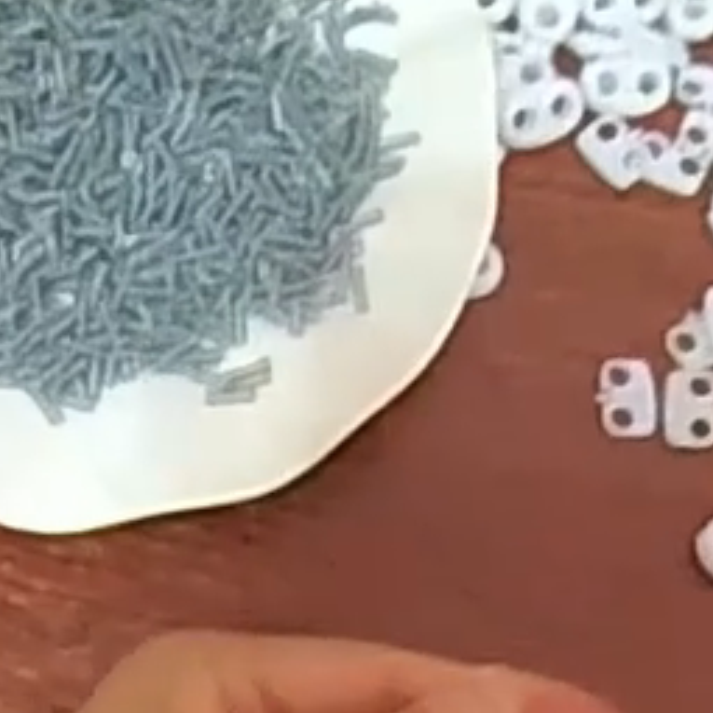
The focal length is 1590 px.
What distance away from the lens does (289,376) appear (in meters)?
0.353

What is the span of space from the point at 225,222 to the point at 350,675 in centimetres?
12.1

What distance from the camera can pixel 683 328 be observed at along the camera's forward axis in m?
0.381

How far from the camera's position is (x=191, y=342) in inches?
14.19

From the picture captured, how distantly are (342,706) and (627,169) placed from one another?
0.550 feet

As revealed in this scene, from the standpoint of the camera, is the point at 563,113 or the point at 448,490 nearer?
the point at 448,490

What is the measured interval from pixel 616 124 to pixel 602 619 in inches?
4.92

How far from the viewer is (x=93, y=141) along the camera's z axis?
373 mm

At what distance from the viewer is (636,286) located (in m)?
0.386

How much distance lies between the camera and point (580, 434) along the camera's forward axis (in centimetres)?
36.7

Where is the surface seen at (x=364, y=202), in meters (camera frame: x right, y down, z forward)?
(0.002, -0.036, 0.371)

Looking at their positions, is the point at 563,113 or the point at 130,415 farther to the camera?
the point at 563,113

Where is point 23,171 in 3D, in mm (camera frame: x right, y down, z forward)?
(-77, -43, 368)

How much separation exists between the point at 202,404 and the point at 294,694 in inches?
3.34

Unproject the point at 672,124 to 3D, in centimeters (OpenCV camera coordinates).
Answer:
(7.8, -5.7, 40.1)

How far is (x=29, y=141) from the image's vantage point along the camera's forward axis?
0.371 meters

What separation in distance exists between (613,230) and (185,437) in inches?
4.73

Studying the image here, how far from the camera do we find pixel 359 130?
0.378 meters

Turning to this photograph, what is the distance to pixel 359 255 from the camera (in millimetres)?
366

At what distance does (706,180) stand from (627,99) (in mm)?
28
